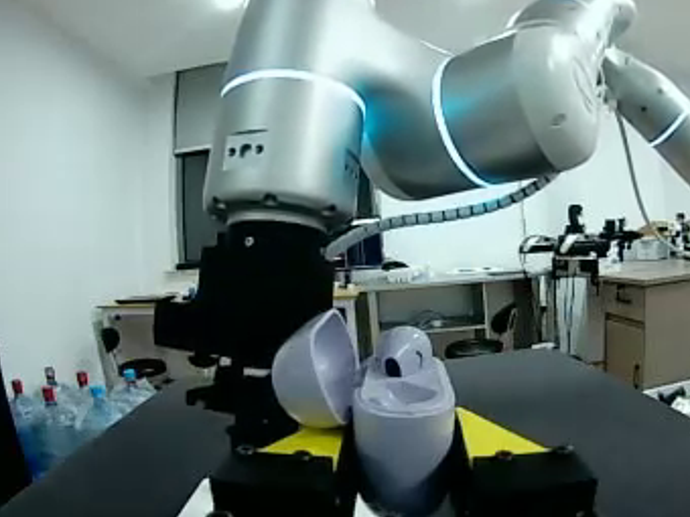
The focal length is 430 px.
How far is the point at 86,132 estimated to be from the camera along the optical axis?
7.797 feet

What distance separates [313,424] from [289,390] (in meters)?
0.012

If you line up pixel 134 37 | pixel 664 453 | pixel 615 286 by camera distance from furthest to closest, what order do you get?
pixel 134 37, pixel 615 286, pixel 664 453

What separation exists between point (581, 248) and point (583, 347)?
87.4cm

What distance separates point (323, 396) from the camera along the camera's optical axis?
10.0 centimetres

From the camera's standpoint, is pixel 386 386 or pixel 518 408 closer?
pixel 386 386

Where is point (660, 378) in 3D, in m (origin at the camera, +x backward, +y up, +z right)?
(-1.397, -0.524, 1.315)

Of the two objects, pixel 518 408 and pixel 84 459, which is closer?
pixel 84 459

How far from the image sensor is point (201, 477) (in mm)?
355

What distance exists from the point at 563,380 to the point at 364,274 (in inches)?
87.71

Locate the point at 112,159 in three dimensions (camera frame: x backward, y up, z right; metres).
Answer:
(-2.706, 0.696, -1.697)

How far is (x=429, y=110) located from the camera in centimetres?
26.0

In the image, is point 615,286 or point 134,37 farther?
point 134,37

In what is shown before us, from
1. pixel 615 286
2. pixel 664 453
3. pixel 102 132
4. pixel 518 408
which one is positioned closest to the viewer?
pixel 664 453

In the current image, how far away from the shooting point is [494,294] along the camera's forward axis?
264.8 cm

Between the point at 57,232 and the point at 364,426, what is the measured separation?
266.2 cm

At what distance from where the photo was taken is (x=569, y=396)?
456mm

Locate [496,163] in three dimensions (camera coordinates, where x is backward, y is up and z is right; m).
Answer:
(-0.258, 0.062, 0.096)

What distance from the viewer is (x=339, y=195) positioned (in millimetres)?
237

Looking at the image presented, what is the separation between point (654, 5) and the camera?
6.135ft

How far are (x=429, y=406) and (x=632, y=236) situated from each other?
2102 millimetres

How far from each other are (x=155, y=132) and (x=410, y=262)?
2.279 m

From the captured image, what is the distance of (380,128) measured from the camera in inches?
10.94
